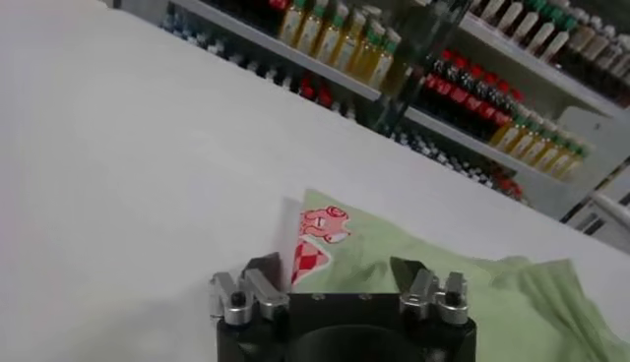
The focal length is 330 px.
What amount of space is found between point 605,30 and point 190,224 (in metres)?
1.603

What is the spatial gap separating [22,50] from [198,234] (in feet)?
0.826

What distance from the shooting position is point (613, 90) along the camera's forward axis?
4.246 feet

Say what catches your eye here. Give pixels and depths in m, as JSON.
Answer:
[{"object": "checkered graphic", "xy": [307, 261], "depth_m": 0.246}]

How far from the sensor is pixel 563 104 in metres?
1.621

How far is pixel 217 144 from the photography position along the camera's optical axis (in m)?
0.320

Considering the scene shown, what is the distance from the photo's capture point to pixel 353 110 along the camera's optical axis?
4.657 feet

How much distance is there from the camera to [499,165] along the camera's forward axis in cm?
162.0

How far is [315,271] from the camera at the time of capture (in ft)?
0.795

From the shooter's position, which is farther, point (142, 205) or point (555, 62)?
point (555, 62)

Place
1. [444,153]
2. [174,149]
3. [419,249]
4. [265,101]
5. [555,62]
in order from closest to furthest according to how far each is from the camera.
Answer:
1. [174,149]
2. [419,249]
3. [265,101]
4. [555,62]
5. [444,153]

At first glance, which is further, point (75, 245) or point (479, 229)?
point (479, 229)

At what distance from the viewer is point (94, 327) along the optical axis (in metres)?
0.153

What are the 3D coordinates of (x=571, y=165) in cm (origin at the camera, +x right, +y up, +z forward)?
(112.2, 9.0, 140.8)

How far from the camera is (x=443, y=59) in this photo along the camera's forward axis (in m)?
1.203

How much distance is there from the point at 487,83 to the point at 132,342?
1423 mm

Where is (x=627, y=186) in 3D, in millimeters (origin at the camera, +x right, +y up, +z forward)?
(2146, -1, 2214)

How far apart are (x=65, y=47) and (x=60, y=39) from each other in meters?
0.017
